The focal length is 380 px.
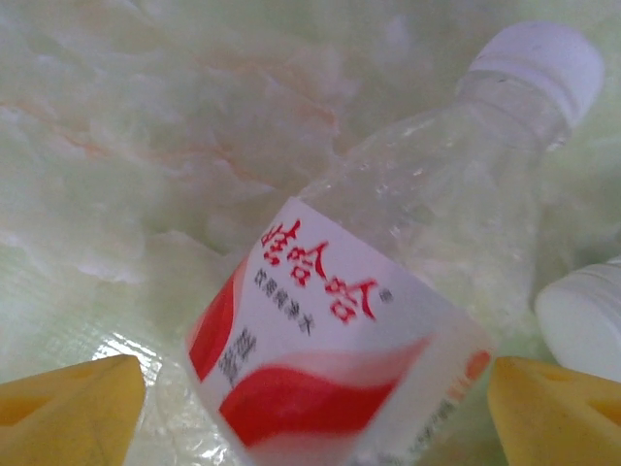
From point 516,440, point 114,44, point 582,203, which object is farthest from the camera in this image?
point 582,203

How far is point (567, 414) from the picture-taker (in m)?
0.067

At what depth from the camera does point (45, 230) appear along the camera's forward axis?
0.403 feet

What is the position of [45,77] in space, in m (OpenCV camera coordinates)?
(-0.083, -0.048, 0.118)

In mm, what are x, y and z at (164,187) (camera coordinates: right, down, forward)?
(-49, -15, 126)

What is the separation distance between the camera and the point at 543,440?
7.3cm

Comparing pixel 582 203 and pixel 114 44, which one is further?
pixel 582 203

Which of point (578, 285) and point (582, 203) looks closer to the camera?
point (578, 285)

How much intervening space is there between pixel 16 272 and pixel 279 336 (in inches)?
4.00

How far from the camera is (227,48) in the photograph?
0.124 meters

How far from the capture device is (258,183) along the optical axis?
0.428 ft

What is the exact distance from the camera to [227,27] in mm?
123

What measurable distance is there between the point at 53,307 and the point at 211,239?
57 mm

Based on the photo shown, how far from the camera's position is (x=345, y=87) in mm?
131

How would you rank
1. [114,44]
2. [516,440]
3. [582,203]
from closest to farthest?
1. [516,440]
2. [114,44]
3. [582,203]

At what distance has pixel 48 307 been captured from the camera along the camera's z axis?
12.6 cm

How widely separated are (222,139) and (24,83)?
6.2 centimetres

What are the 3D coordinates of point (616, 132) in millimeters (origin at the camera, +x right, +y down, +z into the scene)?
(119, -39, 147)

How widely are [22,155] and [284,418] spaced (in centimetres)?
11.4

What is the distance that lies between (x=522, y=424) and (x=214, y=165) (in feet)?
0.361

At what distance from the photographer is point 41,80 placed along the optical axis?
0.386 feet

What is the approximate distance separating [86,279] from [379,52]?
12.6 cm

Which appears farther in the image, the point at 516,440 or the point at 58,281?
the point at 58,281
